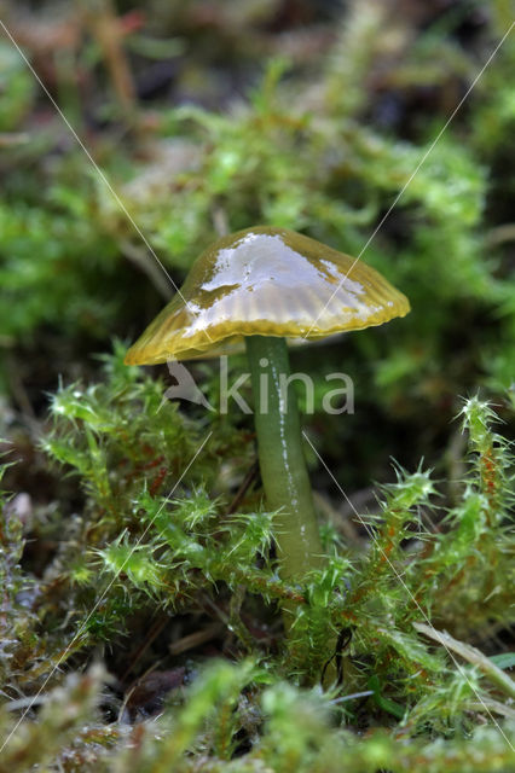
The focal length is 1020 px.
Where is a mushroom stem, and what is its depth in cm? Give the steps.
Location: (282, 457)
Opposite edges: (262, 336), (301, 577)
Size in the image = sqrt((301 - 262)^2 + (577 - 336)^2) = 244 px
True size: about 2.5 cm
Distance = focal length * true size / size in the image = 1020 * 2.5 / 244 = 10.5 cm
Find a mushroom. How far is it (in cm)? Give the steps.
Location: (264, 318)
Opposite edges: (261, 226), (290, 579)
Size in the image = sqrt((290 - 261)^2 + (579 - 226)^2) = 354 px
True size: about 3.4 cm
Distance = focal length * true size / size in the image = 1020 * 3.4 / 354 = 9.8 cm
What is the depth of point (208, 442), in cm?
11.2
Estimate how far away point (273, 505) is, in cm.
10.3
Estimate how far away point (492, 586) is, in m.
0.104
